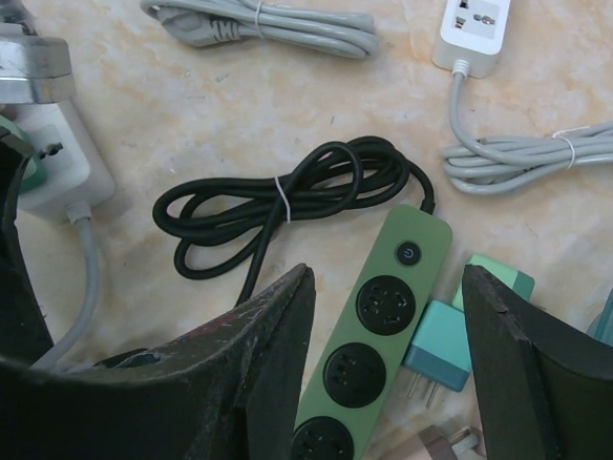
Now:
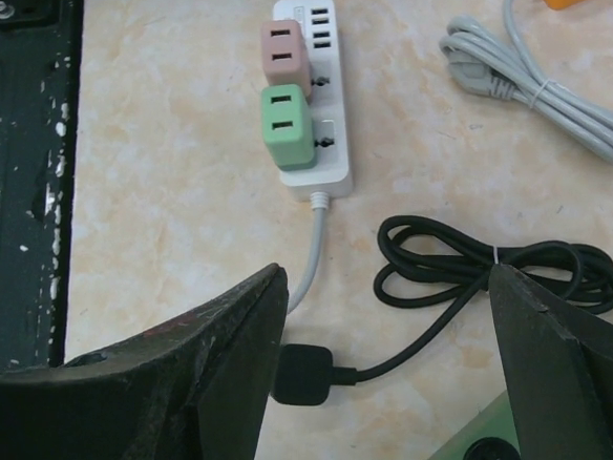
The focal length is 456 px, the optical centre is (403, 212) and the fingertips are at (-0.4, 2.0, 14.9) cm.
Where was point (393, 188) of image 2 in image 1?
[161, 170]
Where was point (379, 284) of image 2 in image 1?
[181, 264]
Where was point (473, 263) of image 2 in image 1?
[268, 200]
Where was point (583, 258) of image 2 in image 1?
[356, 150]
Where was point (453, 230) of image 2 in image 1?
[231, 179]
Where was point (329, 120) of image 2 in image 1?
[47, 126]
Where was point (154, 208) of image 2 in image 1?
out of view
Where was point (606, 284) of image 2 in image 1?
[393, 164]
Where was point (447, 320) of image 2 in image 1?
[259, 265]
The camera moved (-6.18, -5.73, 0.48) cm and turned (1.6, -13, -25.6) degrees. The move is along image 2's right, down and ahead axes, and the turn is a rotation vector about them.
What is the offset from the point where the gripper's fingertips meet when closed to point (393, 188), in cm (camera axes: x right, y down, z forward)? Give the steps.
Same point in image 1: (161, 170)
Lens distortion: small
Without the rotation = (161, 170) rotated by (-1.6, 13, 25.6) degrees = (313, 115)
Disparity in x = 313 - 393 = -80 px
Pixels from centre = 313 - 403 = -90 px
Depth = (focal length * move right - pixels from centre * move ahead) / disparity = (456 * (-6.18) - (-90) * 0.48) / (-80) = (-2818.08 - (-43.2)) / (-80) = -2774.88 / (-80) = 34.7 cm
Right of the camera = (x - centre x) * depth / focal length = (393 - 403) * 34.7 / 456 = -0.8 cm
Down from the camera = (y - centre y) * depth / focal length = (188 - 212) * 34.7 / 456 = -1.8 cm
Offset = (right, down, depth) - fingertips = (-0.8, -1.8, 34.7) - (-0.4, 2.0, 14.9) = (-0.4, -3.8, 19.8) cm
If I closed now, would that point be between the fingertips? no
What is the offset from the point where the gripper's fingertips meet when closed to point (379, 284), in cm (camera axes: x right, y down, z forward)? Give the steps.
Same point in image 1: (181, 264)
Lens distortion: small
Without the rotation = (181, 264) rotated by (-1.6, 13, 25.6) degrees = (292, 200)
Disparity in x = 292 - 379 = -87 px
Pixels from centre = 292 - 403 = -111 px
Depth = (focal length * move right - pixels from centre * move ahead) / disparity = (456 * (-6.18) - (-111) * 0.48) / (-87) = (-2818.08 - (-53.28)) / (-87) = -2764.8 / (-87) = 31.8 cm
Right of the camera = (x - centre x) * depth / focal length = (379 - 403) * 31.8 / 456 = -1.7 cm
Down from the camera = (y - centre y) * depth / focal length = (284 - 212) * 31.8 / 456 = 5.0 cm
Offset = (right, down, depth) - fingertips = (-1.7, 5.0, 31.8) - (-0.4, 2.0, 14.9) = (-1.3, 3.0, 16.9) cm
If I closed now, would that point be between the fingertips? no
